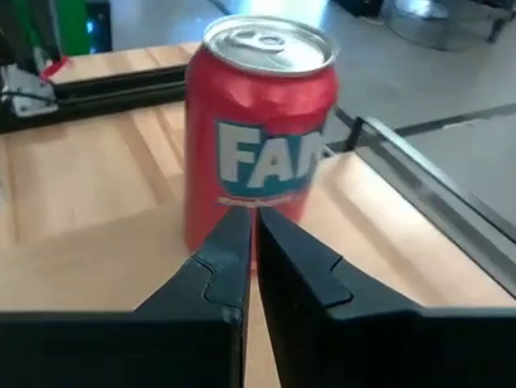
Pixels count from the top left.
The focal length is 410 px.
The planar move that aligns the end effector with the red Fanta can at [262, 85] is 0.4 cm to the right and 2.9 cm up.
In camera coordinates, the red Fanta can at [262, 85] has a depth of 15.1 cm.
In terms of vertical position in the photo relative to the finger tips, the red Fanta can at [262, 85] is further up.
